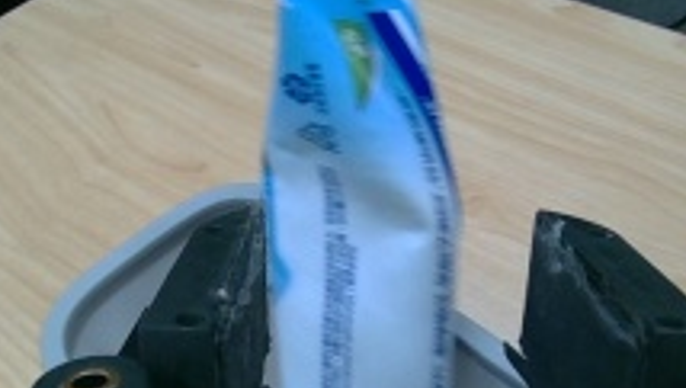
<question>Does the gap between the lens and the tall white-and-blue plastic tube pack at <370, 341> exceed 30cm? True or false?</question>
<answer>False</answer>
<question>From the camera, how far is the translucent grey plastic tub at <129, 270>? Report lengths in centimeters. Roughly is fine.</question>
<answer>18cm</answer>
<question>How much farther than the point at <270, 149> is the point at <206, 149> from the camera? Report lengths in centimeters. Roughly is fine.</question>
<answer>24cm</answer>
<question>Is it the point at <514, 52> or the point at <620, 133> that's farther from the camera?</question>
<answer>The point at <514, 52></answer>
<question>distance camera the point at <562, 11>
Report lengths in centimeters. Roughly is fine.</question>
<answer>43cm</answer>
